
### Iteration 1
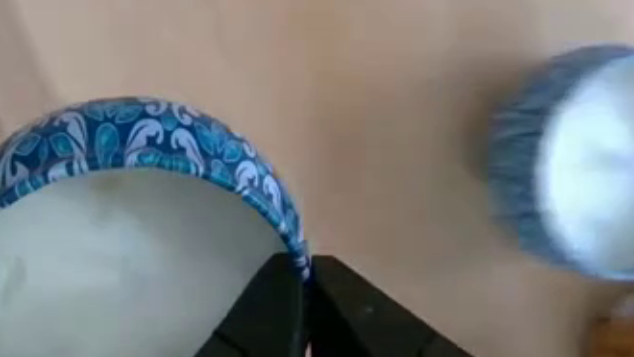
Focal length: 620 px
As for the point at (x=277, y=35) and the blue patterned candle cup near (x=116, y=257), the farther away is the point at (x=277, y=35).
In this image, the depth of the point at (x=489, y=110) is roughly 18.9 centimeters.

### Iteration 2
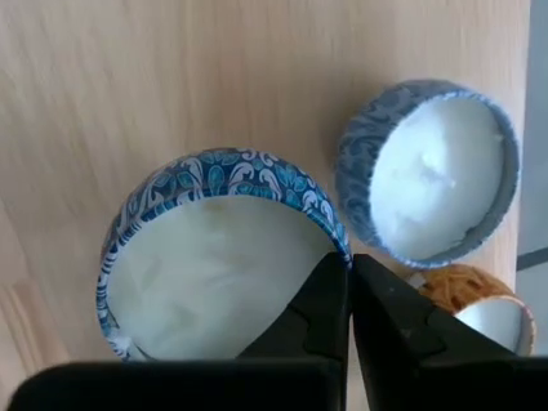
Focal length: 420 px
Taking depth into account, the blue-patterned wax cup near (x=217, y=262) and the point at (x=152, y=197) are 2.3 centimeters apart.
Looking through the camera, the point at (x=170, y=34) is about 12.6 centimeters away.
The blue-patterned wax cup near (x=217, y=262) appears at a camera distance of 10.4 centimeters.

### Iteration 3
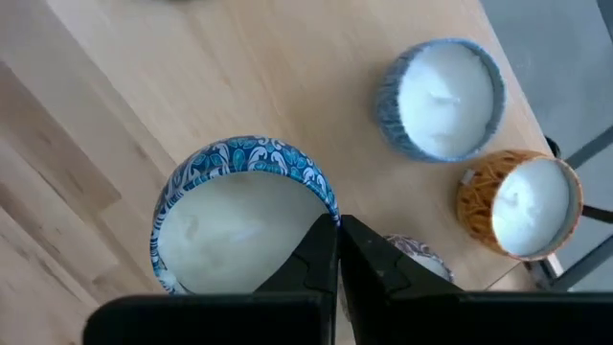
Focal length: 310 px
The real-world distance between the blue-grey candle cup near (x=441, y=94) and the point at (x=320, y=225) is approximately 10.4 centimeters.
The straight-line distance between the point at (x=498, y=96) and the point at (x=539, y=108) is 140.0 centimeters.
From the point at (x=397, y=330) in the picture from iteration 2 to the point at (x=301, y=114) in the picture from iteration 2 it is 9.5 centimeters.

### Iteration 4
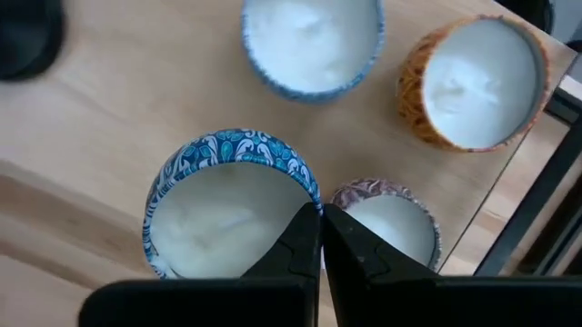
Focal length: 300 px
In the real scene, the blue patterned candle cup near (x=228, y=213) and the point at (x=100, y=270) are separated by 31.7 centimeters, point to point.
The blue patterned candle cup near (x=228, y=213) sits 10.2 centimeters from the camera.
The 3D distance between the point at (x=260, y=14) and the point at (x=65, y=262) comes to 36.1 centimeters.
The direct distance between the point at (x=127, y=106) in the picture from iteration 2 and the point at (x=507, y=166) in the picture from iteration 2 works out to 12.5 centimeters.
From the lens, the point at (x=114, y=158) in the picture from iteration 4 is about 16.0 centimeters away.
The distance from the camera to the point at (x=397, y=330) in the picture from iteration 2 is 6.4 centimeters.
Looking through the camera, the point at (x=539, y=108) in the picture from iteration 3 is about 125.1 centimeters away.
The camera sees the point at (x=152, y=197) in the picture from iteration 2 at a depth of 9.2 centimeters.
